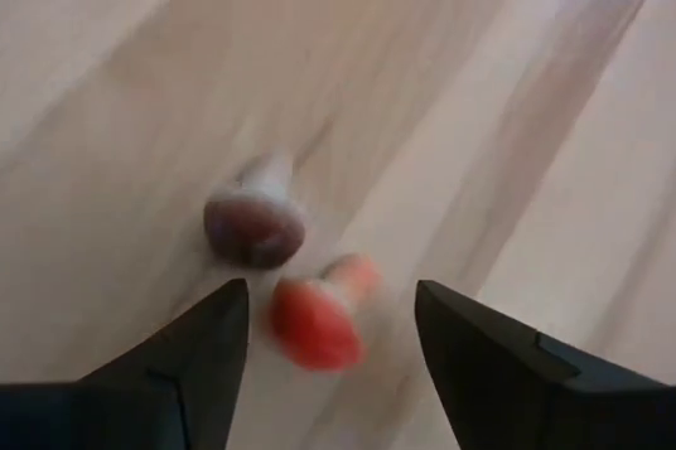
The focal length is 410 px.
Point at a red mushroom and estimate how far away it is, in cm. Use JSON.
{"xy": [315, 303], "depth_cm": 9.5}
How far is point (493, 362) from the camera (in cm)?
7.1
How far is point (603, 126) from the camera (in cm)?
15.1
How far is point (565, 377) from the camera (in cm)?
6.1
